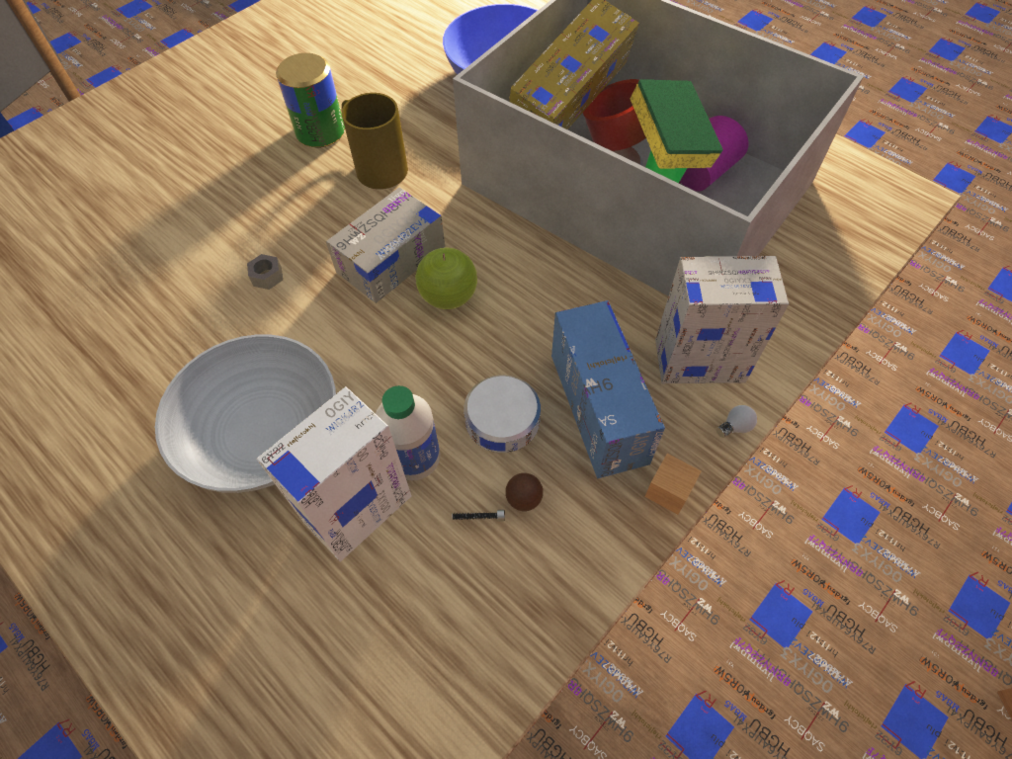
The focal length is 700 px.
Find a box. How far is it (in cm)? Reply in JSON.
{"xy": [385, 243], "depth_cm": 86.3}
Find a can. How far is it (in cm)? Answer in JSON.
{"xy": [310, 99], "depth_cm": 96.9}
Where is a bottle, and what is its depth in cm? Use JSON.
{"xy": [411, 431], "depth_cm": 68.4}
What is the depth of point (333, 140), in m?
1.039
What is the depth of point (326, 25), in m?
1.203
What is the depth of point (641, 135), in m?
0.939
